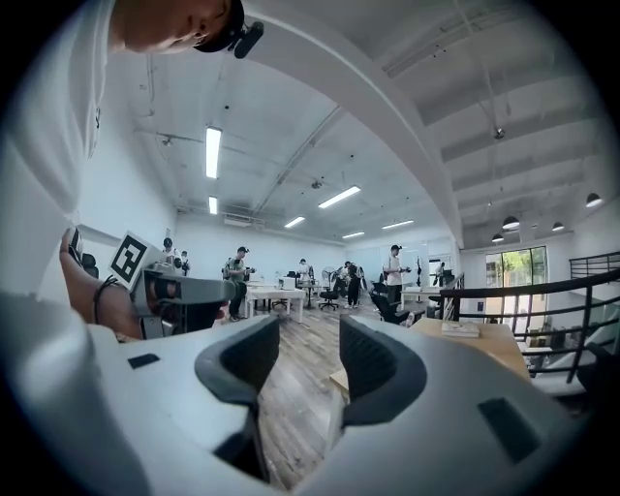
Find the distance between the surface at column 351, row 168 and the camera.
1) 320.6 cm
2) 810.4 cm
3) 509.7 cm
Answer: 1
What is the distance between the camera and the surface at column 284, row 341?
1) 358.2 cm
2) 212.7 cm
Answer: 2
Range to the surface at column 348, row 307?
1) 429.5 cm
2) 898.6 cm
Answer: 1
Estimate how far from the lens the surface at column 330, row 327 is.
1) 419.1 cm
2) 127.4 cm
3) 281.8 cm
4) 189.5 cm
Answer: 3
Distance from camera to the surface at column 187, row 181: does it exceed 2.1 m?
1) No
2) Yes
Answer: 2
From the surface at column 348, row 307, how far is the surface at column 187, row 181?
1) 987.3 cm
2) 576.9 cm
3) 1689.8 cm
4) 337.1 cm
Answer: 2
